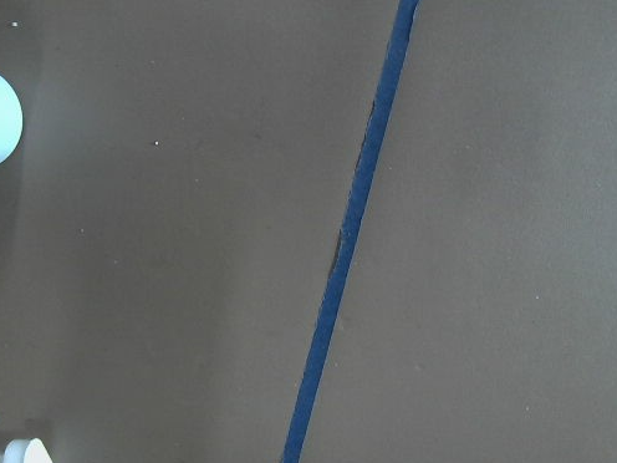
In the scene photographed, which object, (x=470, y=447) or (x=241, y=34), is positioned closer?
(x=241, y=34)

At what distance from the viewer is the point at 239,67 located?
0.310 metres

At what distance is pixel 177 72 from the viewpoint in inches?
12.23

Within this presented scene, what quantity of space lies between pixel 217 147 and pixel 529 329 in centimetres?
20.0

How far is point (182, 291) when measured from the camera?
0.323 m

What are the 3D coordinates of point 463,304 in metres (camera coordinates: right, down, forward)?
(0.086, 0.040, 0.322)

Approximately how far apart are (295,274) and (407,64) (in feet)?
0.422

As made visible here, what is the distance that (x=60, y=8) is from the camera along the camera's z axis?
30.7cm

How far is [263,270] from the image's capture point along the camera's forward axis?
321 mm

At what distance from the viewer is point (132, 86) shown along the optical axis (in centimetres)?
31.1

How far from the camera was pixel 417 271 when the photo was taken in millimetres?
321

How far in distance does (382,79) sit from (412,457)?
8.39 inches

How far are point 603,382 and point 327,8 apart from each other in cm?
25.5

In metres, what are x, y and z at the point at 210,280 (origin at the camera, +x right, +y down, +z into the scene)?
(-0.055, 0.028, 0.322)

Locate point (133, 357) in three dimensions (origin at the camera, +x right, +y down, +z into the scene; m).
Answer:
(-0.101, 0.073, 0.327)

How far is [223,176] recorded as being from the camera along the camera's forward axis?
12.45 inches

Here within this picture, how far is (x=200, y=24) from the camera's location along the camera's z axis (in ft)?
1.010

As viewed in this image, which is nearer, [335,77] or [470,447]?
[335,77]

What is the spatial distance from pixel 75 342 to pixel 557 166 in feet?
0.938

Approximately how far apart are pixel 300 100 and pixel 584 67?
0.150 meters
